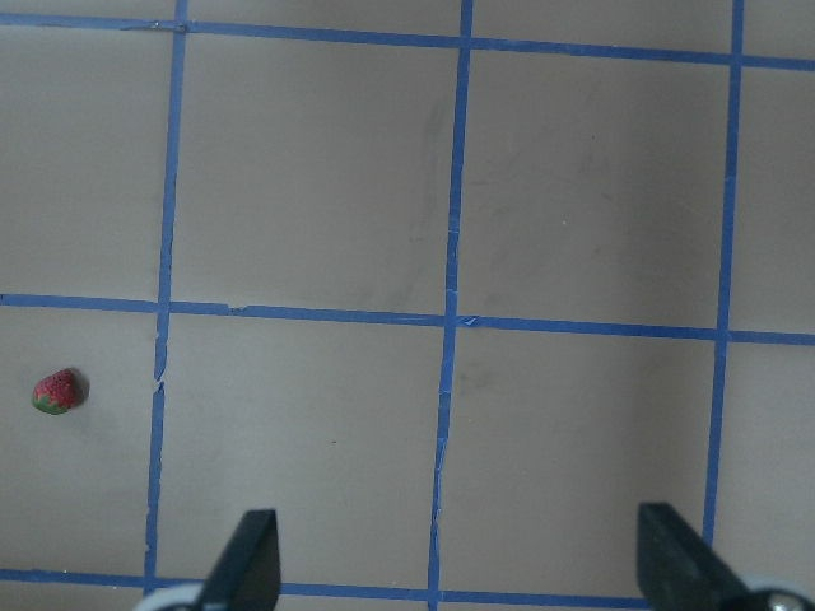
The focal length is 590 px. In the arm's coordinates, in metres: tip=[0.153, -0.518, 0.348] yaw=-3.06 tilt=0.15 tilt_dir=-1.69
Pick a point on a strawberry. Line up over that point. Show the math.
Strawberry: at (55, 391)
Going straight down, the gripper lands at: (417, 394)
Error right in the image ≈ -0.292 m
Error up in the image ≈ 0.013 m
Image right, in the arm's axes = (cos(yaw), sin(yaw)) = (cos(-3.06), sin(-3.06)) = (-0.997, -0.082)
Image up, in the arm's axes = (-sin(yaw), cos(yaw)) = (0.082, -0.997)
Move = error right × image right + error up × image up = -0.292 × (-0.997, -0.082) + 0.013 × (0.082, -0.997) = (0.292, 0.011) m
New position = tip + move = (0.153, -0.518) + (0.292, 0.011) = (0.445, -0.507) m
Length of the move = √(0.292² + 0.011²) = 0.292 m
Already lined up (within 0.02 m)? 0.292 ≥ 0.02, so no
